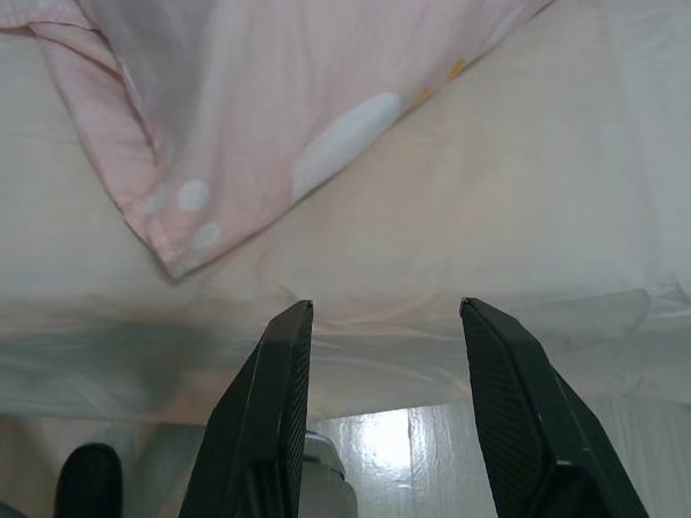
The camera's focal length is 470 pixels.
Question: Looking from the camera, how much further away is the surface at [142, 411] than the surface at [27, 112] in millimeters? Leave out the unit.
Answer: 116

Question: Could you estimate how far the surface at [19, 267] is from the camera in millimeters? Leave out the unit.
Answer: 251

Question: Range to the surface at [106, 212] in millimeters? Leave out the unit.
Answer: 262

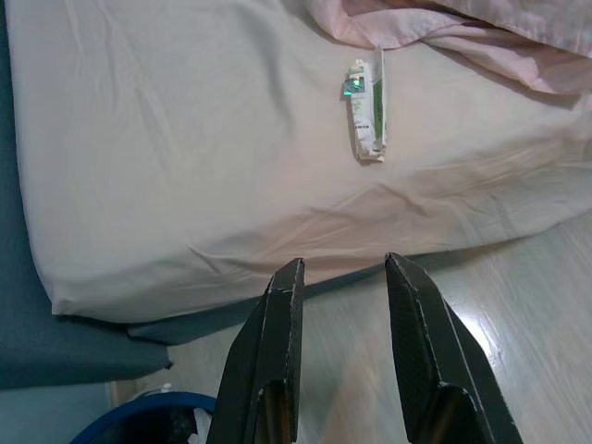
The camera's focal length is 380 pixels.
Question: Could you estimate how far the surface at [188, 286] is from the camera in millimeters? Leave out the unit.
Answer: 448

Question: Range to the surface at [320, 127] in millimeters? Leave out the unit.
Answer: 445

